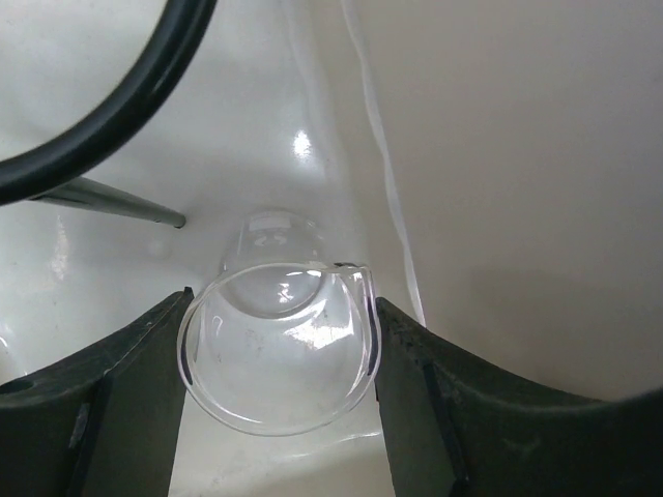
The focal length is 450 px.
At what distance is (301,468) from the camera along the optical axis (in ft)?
0.689

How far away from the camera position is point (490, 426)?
66 millimetres

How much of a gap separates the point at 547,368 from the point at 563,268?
25 millimetres

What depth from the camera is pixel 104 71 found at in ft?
0.524

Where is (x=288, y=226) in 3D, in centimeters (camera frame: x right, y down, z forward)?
(-1.8, -0.9, 18.2)

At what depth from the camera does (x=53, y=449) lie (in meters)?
0.059

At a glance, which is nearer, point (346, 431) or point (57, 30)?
point (57, 30)

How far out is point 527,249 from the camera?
0.091 meters

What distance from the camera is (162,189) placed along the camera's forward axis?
0.567 ft

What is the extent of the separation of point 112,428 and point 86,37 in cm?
14.4

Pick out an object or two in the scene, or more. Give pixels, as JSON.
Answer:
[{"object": "clear glass cup", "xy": [276, 364]}]

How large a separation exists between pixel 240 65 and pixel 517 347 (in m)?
0.136

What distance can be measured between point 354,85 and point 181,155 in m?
0.074

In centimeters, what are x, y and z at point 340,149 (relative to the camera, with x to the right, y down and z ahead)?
(0.3, -4.0, 18.3)

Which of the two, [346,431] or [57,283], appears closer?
[57,283]

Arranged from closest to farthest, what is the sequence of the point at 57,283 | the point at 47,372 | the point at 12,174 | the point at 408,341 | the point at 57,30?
the point at 12,174 → the point at 47,372 → the point at 408,341 → the point at 57,30 → the point at 57,283

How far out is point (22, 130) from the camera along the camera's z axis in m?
0.160

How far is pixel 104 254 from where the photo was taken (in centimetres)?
17.5
